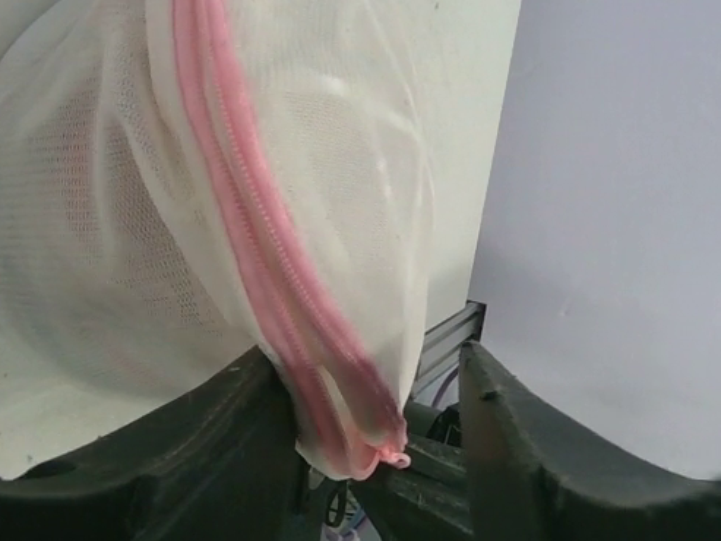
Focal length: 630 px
Give a pixel on a pink zipper, and its distance along the optical axis in millimetres. (249, 228), 121 mm
Less than 70 mm between the lens and the spot at pixel (316, 28)? no
